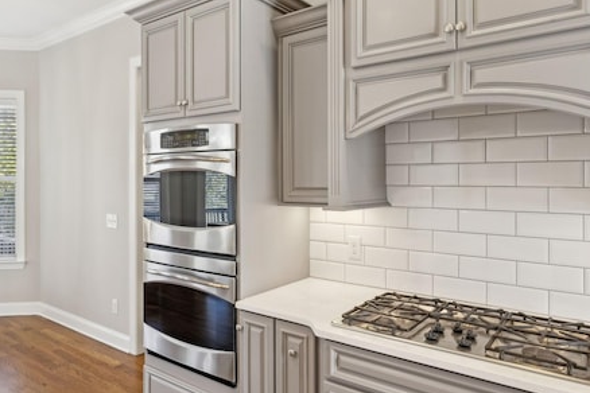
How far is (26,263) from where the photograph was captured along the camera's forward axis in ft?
16.0

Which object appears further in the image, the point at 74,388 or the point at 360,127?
the point at 74,388

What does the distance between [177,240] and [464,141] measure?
1527 mm

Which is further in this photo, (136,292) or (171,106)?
(136,292)

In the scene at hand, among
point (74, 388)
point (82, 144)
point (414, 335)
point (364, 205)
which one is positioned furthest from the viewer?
point (82, 144)

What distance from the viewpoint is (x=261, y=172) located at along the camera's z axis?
2367 mm

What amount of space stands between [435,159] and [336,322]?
3.01 ft

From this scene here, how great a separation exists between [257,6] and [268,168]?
0.82 m

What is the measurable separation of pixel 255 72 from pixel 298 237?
3.05 feet

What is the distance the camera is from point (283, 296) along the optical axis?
2.29 m

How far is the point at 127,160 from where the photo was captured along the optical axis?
3912 mm

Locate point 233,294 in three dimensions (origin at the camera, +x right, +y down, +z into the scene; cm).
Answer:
(-30, 47, 227)

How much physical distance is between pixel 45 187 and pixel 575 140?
187 inches

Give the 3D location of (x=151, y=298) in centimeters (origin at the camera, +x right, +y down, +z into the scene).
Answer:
(-82, 58, 269)

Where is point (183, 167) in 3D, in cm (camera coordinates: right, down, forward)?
(-58, -15, 244)

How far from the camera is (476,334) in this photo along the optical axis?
174cm

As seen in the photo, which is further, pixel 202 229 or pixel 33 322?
pixel 33 322

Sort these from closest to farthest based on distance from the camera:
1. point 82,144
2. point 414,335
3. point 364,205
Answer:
1. point 414,335
2. point 364,205
3. point 82,144

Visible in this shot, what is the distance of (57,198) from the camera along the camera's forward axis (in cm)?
469

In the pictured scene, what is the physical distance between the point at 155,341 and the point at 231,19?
5.85ft

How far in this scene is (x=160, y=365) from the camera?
104 inches

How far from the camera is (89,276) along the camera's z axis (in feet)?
14.1

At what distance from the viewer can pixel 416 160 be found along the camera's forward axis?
7.50ft
